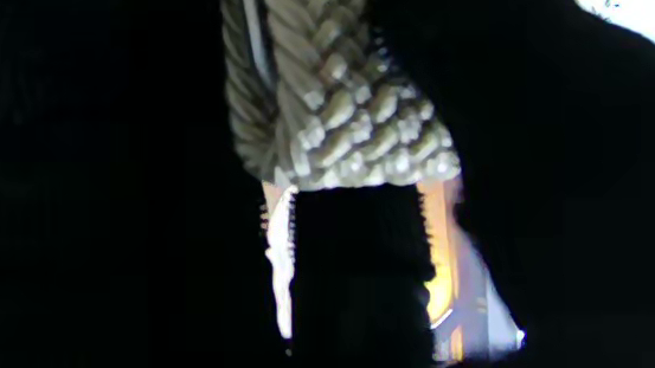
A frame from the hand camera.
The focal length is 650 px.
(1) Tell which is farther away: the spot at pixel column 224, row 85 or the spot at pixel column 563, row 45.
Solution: the spot at pixel column 224, row 85
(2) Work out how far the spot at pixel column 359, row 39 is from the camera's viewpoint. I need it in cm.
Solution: around 9.0 cm
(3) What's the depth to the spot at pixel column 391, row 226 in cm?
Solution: around 12.6 cm
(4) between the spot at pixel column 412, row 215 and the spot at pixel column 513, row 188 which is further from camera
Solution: the spot at pixel column 412, row 215
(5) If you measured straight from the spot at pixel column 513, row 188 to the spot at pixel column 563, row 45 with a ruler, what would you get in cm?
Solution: around 1.6 cm
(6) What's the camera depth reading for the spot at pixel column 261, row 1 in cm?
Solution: around 8.8 cm
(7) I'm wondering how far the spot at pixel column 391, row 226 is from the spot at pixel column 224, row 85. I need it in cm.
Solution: around 4.5 cm
